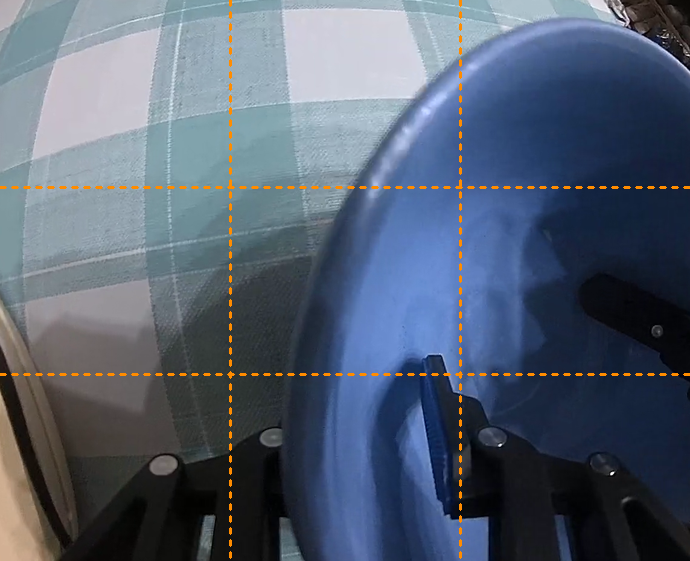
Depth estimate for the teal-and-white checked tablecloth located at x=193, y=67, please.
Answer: ~16.0 cm
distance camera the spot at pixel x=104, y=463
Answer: ~13.0 cm
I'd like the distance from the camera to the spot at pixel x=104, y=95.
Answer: ~15.0 cm
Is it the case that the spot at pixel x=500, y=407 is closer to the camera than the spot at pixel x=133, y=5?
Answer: yes
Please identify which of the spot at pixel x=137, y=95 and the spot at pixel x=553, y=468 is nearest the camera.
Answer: the spot at pixel x=553, y=468
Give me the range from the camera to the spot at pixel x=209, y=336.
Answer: ~14.7 cm
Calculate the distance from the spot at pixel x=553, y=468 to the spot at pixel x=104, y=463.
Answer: ~17.6 cm
